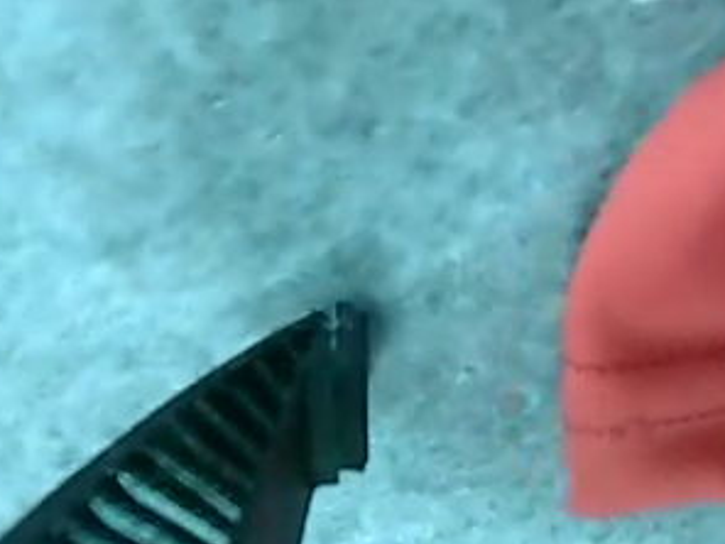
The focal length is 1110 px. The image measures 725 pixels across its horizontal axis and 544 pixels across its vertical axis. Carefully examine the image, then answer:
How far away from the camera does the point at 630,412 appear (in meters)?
0.121

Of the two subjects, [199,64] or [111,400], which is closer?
[199,64]

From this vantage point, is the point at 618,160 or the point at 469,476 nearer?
the point at 618,160

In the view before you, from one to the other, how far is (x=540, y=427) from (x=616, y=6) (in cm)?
5.0

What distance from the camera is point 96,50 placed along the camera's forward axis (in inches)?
4.05

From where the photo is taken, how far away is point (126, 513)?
9.7 cm

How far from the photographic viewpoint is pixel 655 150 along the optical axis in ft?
0.345

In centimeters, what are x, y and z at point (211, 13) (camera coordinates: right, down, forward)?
(-1.4, -2.4, 10.0)

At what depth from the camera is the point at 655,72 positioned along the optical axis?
103 millimetres

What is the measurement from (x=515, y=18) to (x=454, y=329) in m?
0.035

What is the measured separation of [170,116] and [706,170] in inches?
2.02

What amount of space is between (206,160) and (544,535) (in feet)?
0.201

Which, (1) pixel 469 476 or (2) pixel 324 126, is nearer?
(2) pixel 324 126

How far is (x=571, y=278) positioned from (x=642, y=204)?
12 mm

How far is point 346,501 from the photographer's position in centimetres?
13.3

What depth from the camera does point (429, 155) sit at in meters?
0.108

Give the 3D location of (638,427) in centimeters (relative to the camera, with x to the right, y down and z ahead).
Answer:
(3.0, 1.7, 12.2)

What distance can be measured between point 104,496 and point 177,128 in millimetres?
34

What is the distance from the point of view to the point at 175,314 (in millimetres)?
119

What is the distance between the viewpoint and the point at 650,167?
0.105 metres

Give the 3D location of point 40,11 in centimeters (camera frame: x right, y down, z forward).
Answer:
(-2.9, -2.4, 10.1)
